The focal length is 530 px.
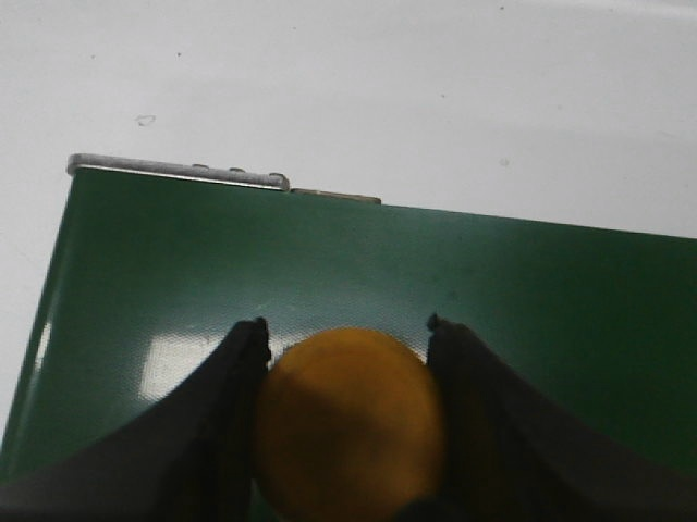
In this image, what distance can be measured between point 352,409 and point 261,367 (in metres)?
0.03

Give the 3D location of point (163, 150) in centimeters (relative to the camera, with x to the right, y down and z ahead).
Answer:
(-9.2, -4.3, 26.6)

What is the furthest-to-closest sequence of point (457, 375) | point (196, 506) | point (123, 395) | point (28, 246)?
point (28, 246) → point (123, 395) → point (457, 375) → point (196, 506)

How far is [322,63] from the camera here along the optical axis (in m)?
0.28

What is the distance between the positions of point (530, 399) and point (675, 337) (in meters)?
0.12

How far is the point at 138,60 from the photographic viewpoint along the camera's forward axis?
0.28 meters

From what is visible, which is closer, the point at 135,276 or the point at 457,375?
the point at 457,375

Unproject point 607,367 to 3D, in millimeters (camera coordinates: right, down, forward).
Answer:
(83, 42, 173)

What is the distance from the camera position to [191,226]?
18.3 cm

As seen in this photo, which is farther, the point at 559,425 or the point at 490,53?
the point at 490,53

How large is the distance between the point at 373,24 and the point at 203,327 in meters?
0.19

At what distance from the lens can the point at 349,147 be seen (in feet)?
0.88

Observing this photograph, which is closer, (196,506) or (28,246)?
(196,506)

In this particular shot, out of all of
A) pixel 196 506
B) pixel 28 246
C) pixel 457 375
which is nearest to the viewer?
pixel 196 506

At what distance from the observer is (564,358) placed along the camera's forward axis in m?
0.17

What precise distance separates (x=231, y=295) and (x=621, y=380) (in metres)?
0.13

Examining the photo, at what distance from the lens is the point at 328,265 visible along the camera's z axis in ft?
0.59

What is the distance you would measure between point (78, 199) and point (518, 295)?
0.503 feet

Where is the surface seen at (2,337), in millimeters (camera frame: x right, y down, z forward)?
(-155, 45, 241)

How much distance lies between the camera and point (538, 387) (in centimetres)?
17.1

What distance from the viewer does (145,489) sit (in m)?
0.06

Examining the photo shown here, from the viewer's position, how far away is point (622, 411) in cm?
16.9

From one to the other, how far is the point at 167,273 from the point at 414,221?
8.5cm
